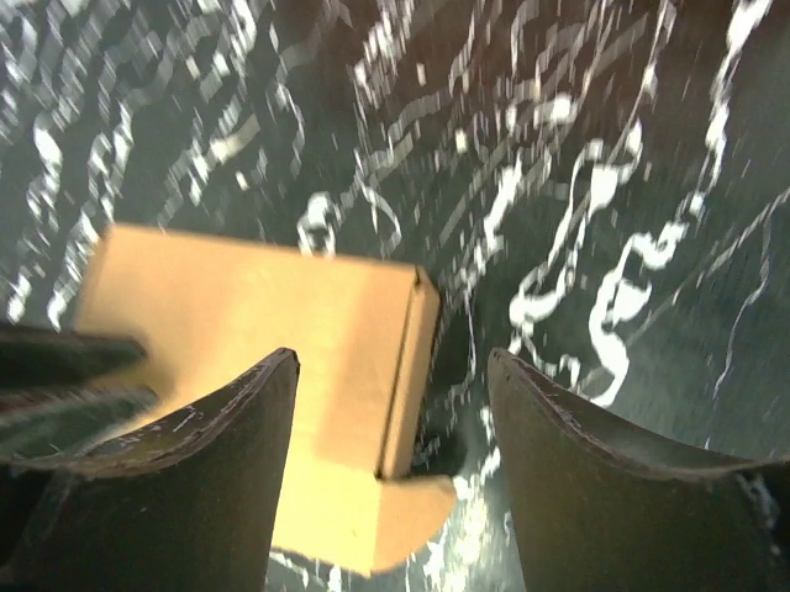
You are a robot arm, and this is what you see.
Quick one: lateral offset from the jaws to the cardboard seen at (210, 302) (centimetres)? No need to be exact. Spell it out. left by nine centimetres
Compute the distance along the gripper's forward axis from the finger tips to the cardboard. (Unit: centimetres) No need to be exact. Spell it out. seven centimetres
